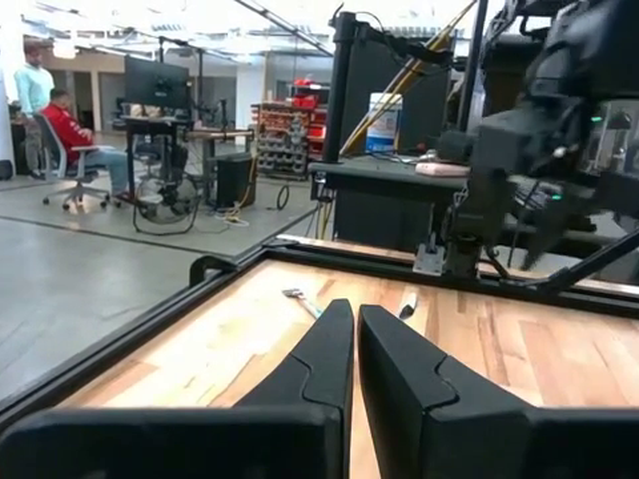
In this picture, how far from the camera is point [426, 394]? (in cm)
6.2

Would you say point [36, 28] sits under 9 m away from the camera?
Yep

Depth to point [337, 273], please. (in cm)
75.9

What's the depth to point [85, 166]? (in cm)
358.1

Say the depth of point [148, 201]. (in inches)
139.3

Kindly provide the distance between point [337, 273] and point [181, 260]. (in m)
2.292

